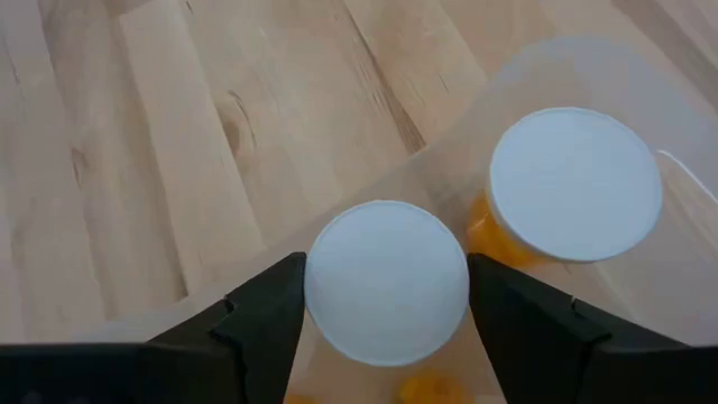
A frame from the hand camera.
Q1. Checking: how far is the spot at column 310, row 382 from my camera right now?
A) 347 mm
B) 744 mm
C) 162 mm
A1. C

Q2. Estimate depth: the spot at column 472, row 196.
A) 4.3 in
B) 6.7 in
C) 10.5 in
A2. B

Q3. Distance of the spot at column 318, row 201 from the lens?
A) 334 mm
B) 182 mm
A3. B

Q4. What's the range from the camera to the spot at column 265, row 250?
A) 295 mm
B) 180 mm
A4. B

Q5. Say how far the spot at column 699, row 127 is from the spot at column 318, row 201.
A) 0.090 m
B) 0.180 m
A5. B

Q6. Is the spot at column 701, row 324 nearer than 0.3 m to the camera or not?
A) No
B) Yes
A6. B

